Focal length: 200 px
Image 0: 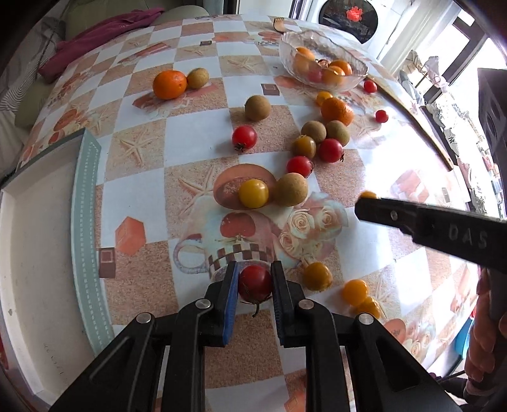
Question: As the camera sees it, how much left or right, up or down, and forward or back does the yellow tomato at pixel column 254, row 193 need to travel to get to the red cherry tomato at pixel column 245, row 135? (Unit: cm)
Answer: left 0.7 centimeters, then up 5.1 centimeters, then forward 1.3 centimeters

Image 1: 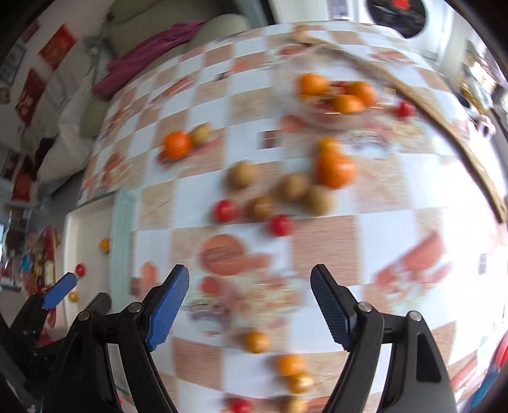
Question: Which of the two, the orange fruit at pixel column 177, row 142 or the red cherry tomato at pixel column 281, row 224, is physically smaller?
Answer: the red cherry tomato

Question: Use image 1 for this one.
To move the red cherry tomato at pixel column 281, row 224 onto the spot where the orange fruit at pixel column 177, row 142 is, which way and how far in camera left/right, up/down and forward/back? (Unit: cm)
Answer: left 11.4 centimeters, then up 9.6 centimeters, then forward 4.8 centimeters

